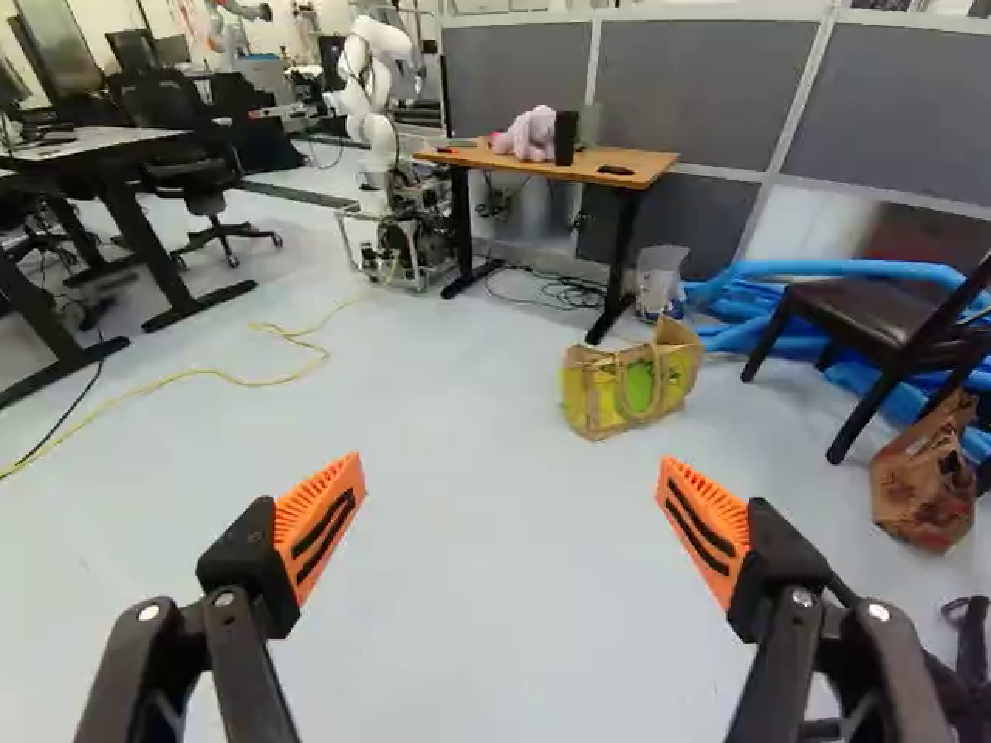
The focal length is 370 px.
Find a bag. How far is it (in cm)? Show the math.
Location: (617, 390)
Edge pixels: (564, 399), (701, 355)
Apparent size = sqrt((701 - 564)^2 + (399 - 355)^2) = 144 px
Real size: about 49.0 cm
Distance from the camera = focal length * real size / apparent size = 370 * 49.0 / 144 = 125.9 cm
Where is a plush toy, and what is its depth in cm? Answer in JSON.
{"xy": [528, 138], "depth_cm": 144.6}
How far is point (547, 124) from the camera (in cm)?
140.7
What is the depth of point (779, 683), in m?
0.08
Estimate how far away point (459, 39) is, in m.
1.79
